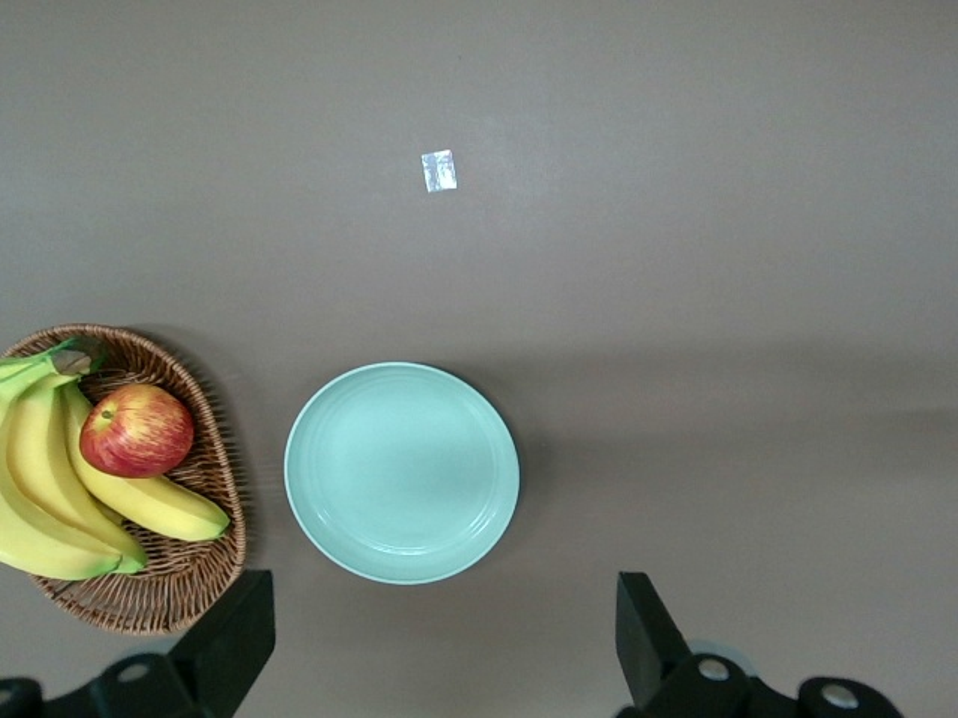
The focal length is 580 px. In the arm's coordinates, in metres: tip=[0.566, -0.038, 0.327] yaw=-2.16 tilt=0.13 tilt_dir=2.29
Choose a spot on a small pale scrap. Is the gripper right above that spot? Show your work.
Small pale scrap: pixel (437, 163)
Spot straight below the gripper: (485, 354)
Offset right in the picture ≈ -0.035 m
Offset up in the picture ≈ 0.155 m
Picture right, in the arm's axes = (cos(yaw), sin(yaw)) = (cos(-2.16), sin(-2.16)) = (-0.556, -0.831)
Picture up, in the arm's axes = (-sin(yaw), cos(yaw)) = (0.831, -0.556)
Move = offset right × picture right + offset up × picture up = -0.035 × (-0.556, -0.831) + 0.155 × (0.831, -0.556) = (0.148, -0.057) m
Goal = tip + move = (0.566, -0.038) + (0.148, -0.057) = (0.714, -0.095) m
Length of the move = √(0.148² + (-0.057)²) = 0.159 m
Lined up (within 0.02 m)? 0.159 ≥ 0.02, so no
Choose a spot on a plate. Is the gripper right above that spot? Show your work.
Plate: pixel (404, 462)
Spot straight below the gripper: (485, 354)
Offset right in the picture ≈ -0.071 m
Offset up in the picture ≈ -0.095 m
Picture right, in the arm's axes = (cos(yaw), sin(yaw)) = (cos(-2.16), sin(-2.16)) = (-0.556, -0.831)
Picture up, in the arm's axes = (-sin(yaw), cos(yaw)) = (0.831, -0.556)
Move = offset right × picture right + offset up × picture up = -0.071 × (-0.556, -0.831) + (-0.095) × (0.831, -0.556) = (-0.039, 0.112) m
Goal = tip + move = (0.566, -0.038) + (-0.039, 0.112) = (0.527, 0.074) m
Length of the move = √((-0.039)² + 0.112²) = 0.119 m
Lined up (within 0.02 m)? 0.119 ≥ 0.02, so no
